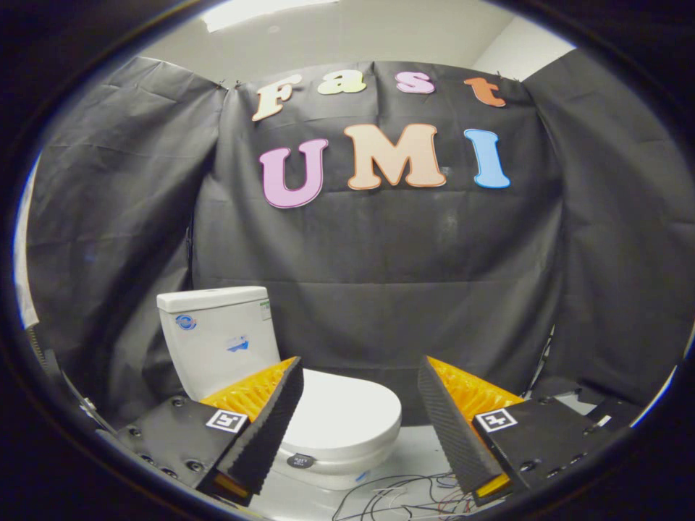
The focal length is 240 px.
- camera range to the spot at pixel (x=434, y=161): 0.744m
- range to the spot at pixel (x=283, y=217): 0.859m
- the spot at pixel (x=403, y=155) depth: 0.760m
- the spot at pixel (x=277, y=332) depth from viewpoint: 0.854m
- spatial distance the spot at pixel (x=434, y=161) to the spot at pixel (x=432, y=225): 0.274m
